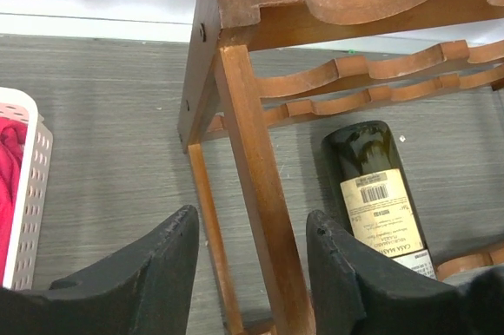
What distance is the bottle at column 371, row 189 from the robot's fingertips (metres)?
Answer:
0.224 m.
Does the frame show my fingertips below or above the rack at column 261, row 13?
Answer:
The fingertips appear below the rack at column 261, row 13 in the frame.
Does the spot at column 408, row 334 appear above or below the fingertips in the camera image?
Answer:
The spot at column 408, row 334 appears below the fingertips in the camera image.
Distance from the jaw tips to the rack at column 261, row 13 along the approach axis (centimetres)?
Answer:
Close to 5.9 cm.
